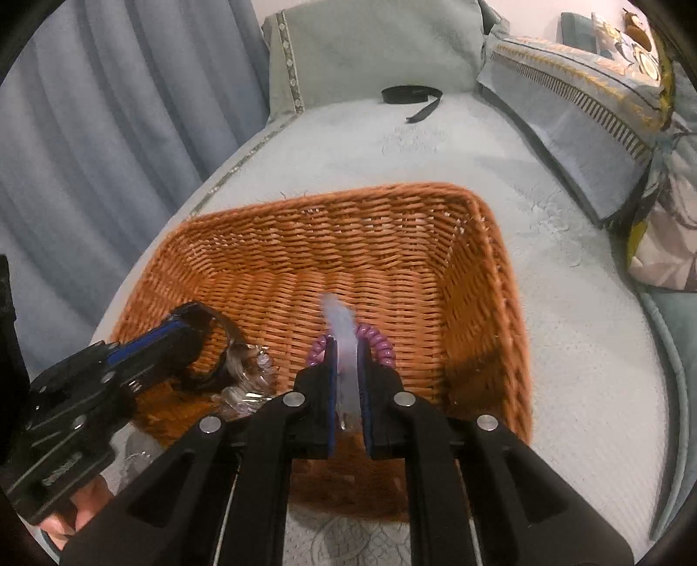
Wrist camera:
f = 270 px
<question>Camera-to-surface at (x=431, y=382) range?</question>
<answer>Approx. 5.7 in.</answer>
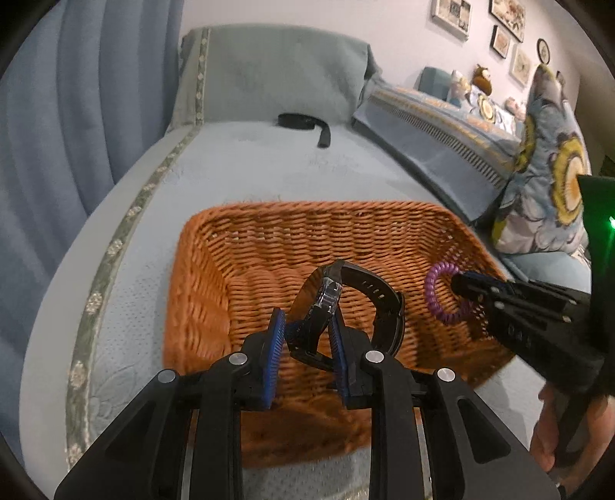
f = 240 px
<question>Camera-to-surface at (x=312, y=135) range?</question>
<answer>Approx. 26.0 in.</answer>
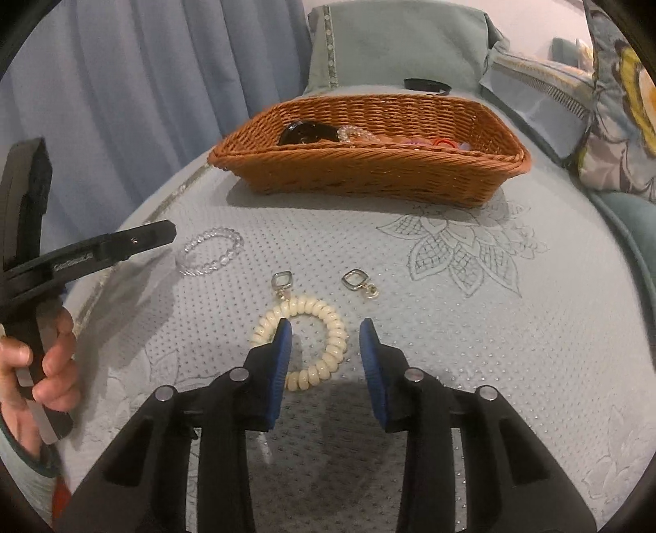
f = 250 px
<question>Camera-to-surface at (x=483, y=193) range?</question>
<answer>Approx. 6.7 in.</answer>
